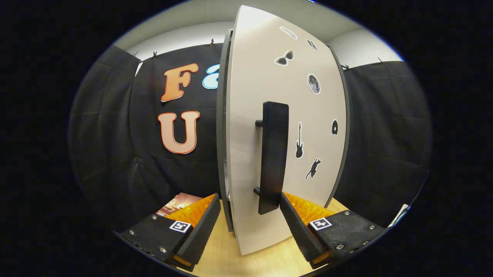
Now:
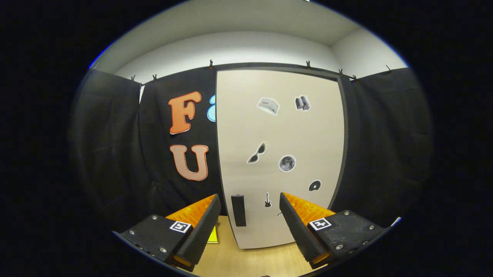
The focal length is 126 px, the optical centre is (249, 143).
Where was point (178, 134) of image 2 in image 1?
[169, 101]
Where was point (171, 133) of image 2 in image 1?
[162, 101]
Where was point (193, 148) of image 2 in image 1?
[183, 115]
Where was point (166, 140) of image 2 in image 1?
[156, 109]
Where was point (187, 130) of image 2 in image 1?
[179, 96]
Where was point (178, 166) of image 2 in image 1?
[164, 137]
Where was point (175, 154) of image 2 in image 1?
[163, 123]
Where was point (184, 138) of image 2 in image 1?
[175, 105]
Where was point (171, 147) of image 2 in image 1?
[160, 116]
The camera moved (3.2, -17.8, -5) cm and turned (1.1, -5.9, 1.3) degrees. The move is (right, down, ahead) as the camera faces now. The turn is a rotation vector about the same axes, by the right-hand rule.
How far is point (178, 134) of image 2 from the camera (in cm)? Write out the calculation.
Match in image 1: (169, 101)
Lens distortion: too large to triangulate
Estimated depth ≈ 64.8 cm
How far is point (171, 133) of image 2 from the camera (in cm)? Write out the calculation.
Match in image 1: (162, 101)
Lens distortion: too large to triangulate
Estimated depth ≈ 64.3 cm
